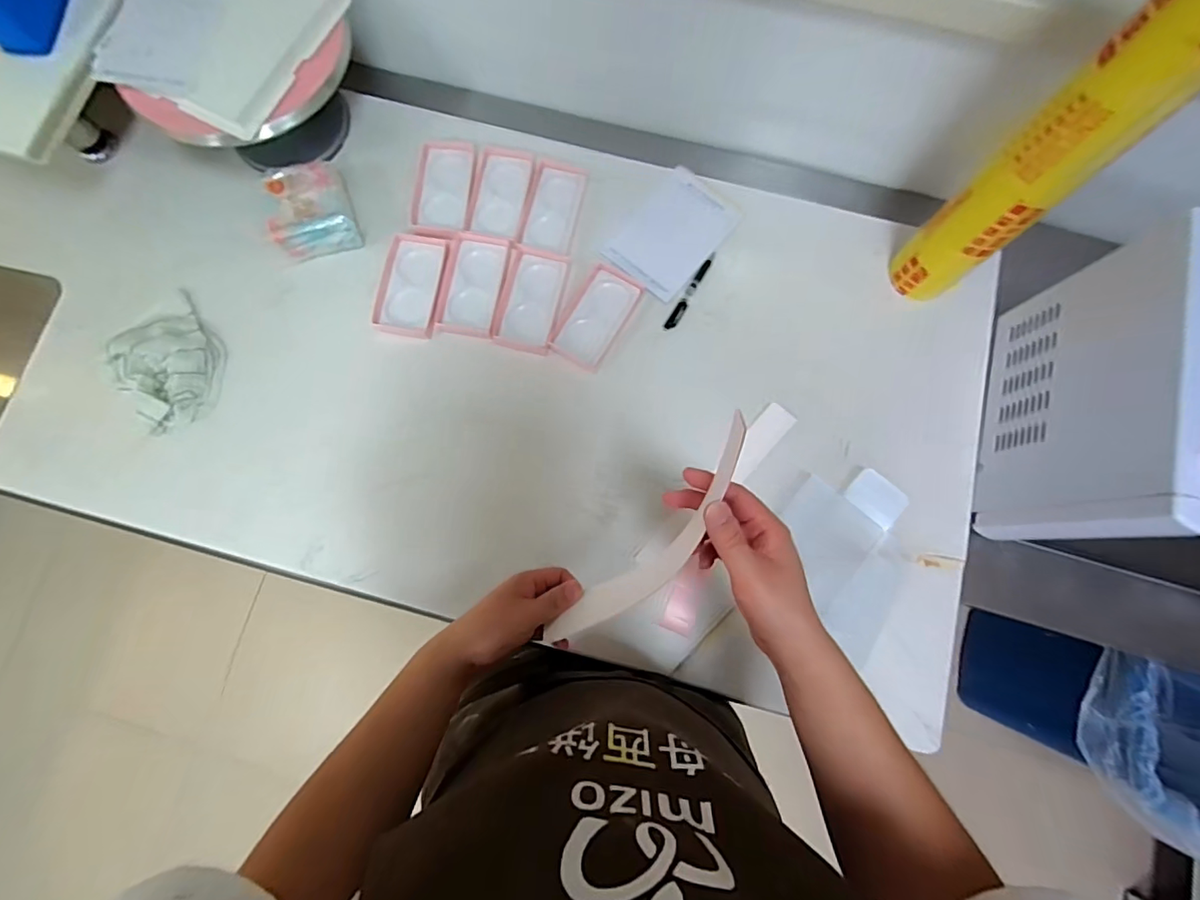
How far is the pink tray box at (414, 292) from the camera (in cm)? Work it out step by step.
Edge pixels: (419, 235), (399, 335)
Actual span parallel to the image plane ~ 14.4 cm
Span in the image = sqrt((419 - 399)**2 + (335 - 235)**2) = 102 px
Focal length ~ 510 px
Distance = focal length * actual span / span in the image = 510 * 14.4 / 102 = 72.0 cm
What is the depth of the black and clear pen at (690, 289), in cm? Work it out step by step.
Edge pixels: (713, 253), (667, 330)
Actual span parallel to the image plane ~ 13.0 cm
Span in the image = sqrt((713 - 667)**2 + (330 - 253)**2) = 90 px
Distance = focal length * actual span / span in the image = 510 * 13.0 / 90 = 73.7 cm
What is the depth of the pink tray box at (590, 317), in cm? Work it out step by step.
Edge pixels: (624, 275), (567, 360)
Actual span parallel to the image plane ~ 14.4 cm
Span in the image = sqrt((624 - 567)**2 + (360 - 275)**2) = 102 px
Distance = focal length * actual span / span in the image = 510 * 14.4 / 102 = 72.0 cm
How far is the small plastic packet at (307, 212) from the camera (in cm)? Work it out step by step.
Edge pixels: (299, 165), (321, 256)
Actual span parallel to the image plane ~ 13.5 cm
Span in the image = sqrt((321 - 299)**2 + (256 - 165)**2) = 94 px
Distance = focal length * actual span / span in the image = 510 * 13.5 / 94 = 73.2 cm
